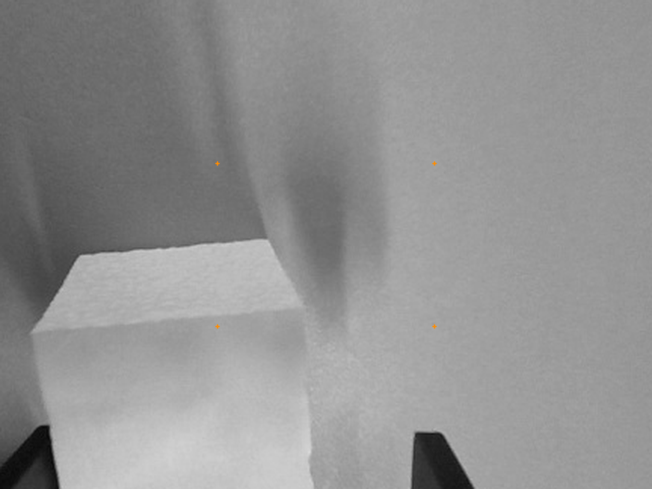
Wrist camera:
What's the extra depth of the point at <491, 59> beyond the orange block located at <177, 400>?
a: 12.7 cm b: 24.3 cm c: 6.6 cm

c

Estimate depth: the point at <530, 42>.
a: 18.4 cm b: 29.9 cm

a

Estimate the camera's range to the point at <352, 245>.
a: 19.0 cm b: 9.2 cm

a

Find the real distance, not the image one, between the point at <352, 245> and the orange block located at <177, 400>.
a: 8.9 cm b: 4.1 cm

a

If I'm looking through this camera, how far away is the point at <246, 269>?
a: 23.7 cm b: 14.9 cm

b

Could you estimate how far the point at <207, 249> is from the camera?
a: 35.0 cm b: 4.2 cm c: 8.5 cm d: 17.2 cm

d

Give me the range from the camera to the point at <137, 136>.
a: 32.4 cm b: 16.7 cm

b

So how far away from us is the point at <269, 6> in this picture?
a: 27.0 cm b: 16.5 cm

b

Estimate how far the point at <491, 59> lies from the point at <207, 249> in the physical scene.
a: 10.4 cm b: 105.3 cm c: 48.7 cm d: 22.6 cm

a

